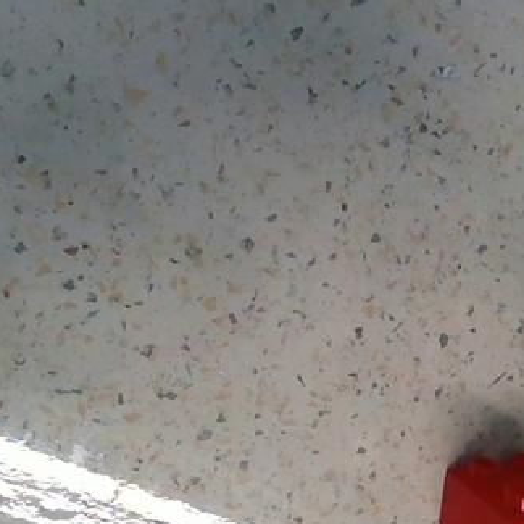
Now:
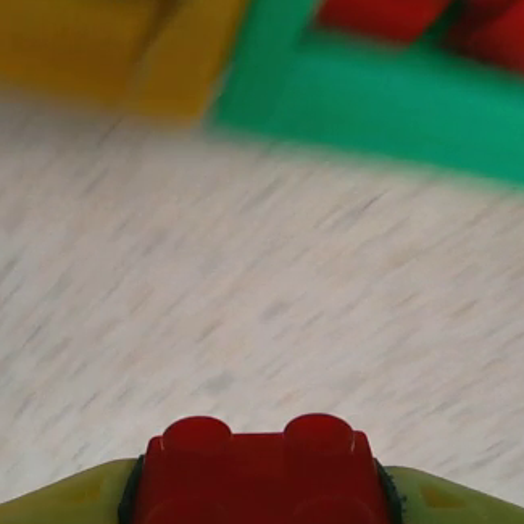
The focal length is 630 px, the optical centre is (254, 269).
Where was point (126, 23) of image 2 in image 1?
out of view
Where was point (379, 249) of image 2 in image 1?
out of view
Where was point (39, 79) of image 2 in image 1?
out of view
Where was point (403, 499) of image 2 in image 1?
on the gripper
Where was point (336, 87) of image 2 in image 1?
out of view
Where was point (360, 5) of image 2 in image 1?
out of view
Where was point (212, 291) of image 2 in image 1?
out of view
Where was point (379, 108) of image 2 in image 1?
out of view
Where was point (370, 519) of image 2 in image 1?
on the gripper
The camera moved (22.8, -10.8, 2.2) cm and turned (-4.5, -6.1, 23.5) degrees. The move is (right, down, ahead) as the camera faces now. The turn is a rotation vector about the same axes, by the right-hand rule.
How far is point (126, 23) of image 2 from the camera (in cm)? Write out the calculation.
In image 1: out of view, so can't triangulate
Depth ~ 12.0 cm
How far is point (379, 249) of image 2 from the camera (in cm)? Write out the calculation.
In image 1: out of view, so can't triangulate
Depth ~ 19.0 cm
